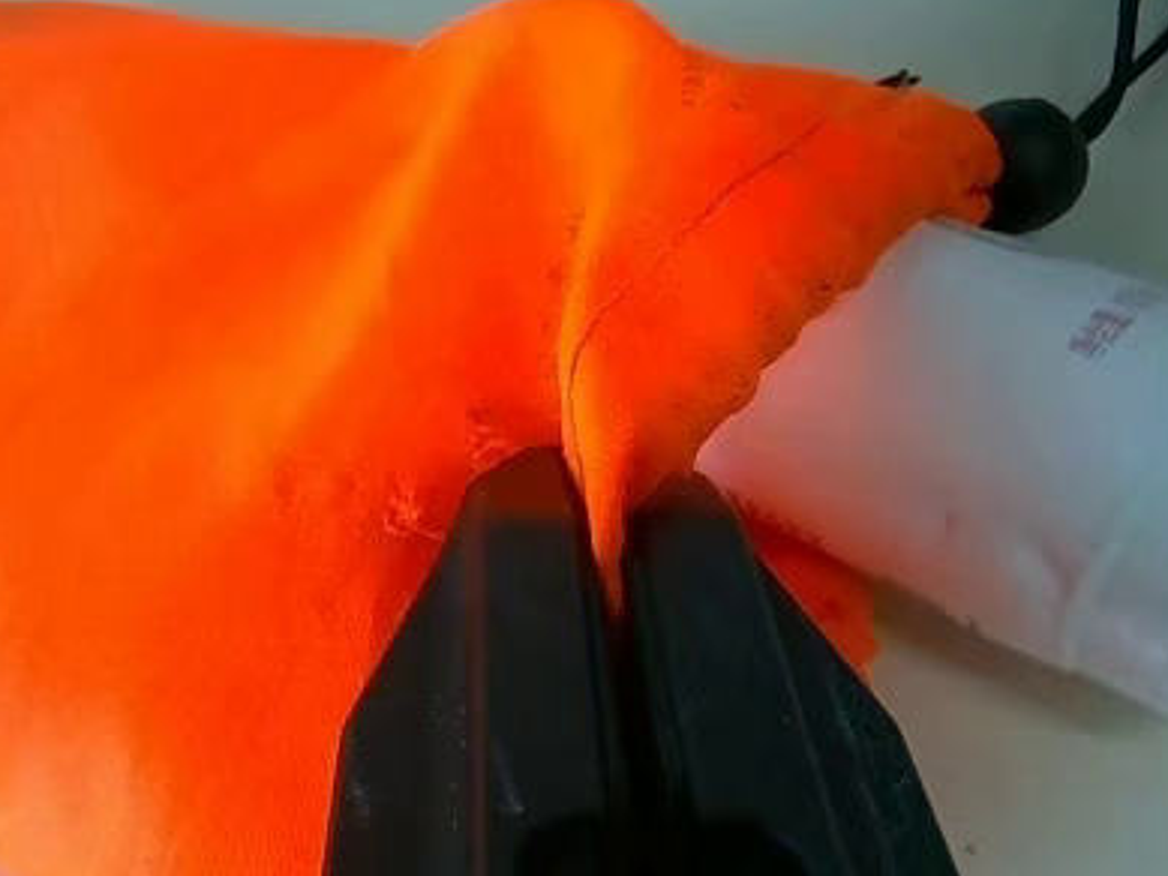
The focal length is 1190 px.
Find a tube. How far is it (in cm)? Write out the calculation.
Position in the image: (1067, 487)
Opposite edges: (955, 619), (1140, 279)
Size in pixels = √((1140 - 955)² + (619 - 279)²) = 387 px
True size ≈ 3.8 cm
Distance from the camera = focal length · true size / size in pixels = 1190 · 3.8 / 387 = 11.7 cm
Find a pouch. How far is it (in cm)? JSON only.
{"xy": [103, 373], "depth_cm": 12.5}
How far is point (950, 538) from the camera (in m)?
0.109
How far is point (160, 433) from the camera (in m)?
0.115
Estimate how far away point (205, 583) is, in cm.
10.2
